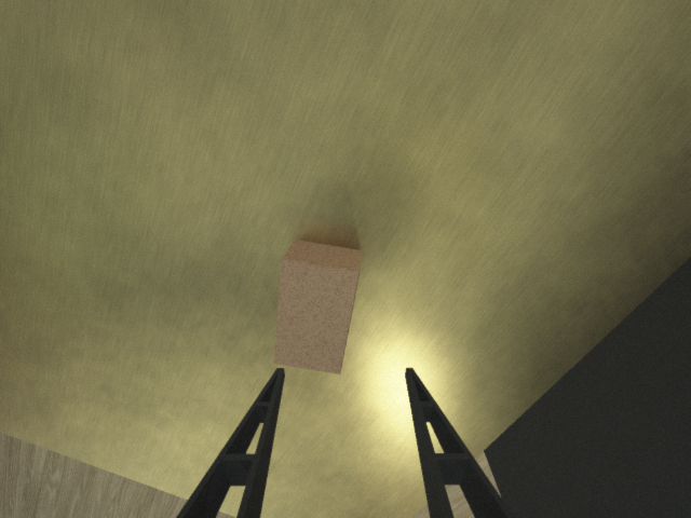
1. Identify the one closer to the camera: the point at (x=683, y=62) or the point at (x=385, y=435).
The point at (x=683, y=62)
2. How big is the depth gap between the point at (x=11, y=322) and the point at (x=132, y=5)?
8.9 cm
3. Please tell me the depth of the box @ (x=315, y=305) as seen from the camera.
18.8 cm
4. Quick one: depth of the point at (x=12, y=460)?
141.4 cm
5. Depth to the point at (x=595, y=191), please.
18.9 cm
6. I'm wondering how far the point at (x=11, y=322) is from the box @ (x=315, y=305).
27.6 cm
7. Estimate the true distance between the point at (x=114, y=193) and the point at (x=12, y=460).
211.3 cm
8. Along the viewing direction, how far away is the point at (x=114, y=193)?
20.7 cm
